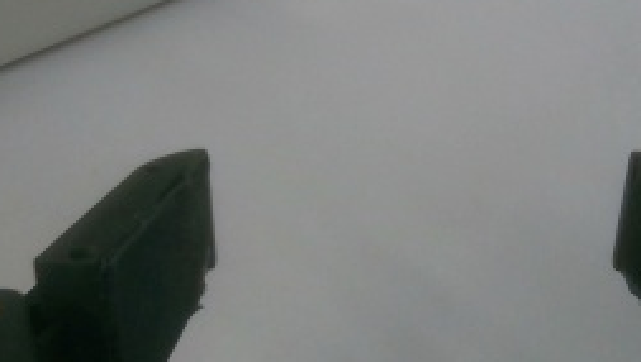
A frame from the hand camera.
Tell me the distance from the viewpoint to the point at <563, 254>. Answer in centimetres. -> About 20.1cm.
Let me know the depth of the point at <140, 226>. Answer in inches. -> About 2.9in.
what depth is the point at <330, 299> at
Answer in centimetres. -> Estimated at 20.1cm.
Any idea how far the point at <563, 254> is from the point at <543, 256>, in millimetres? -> ~8mm
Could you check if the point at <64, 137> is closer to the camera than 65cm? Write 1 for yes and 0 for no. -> 1
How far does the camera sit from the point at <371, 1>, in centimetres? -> Roughly 34.8cm.
